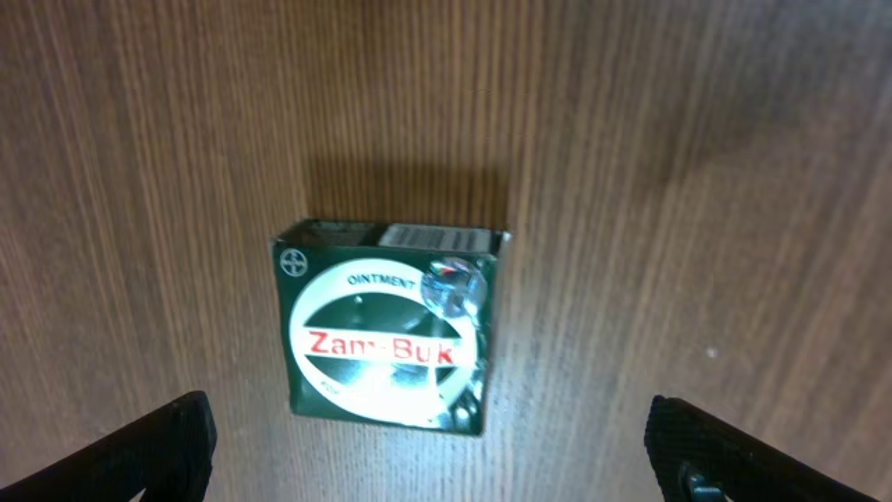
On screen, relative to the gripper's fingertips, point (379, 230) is higher.
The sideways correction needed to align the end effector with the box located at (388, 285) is 0.015 metres left.
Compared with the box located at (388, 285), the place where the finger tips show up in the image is lower.
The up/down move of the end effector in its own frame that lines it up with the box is 0.009 metres up.
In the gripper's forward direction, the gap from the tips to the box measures 0.039 metres.
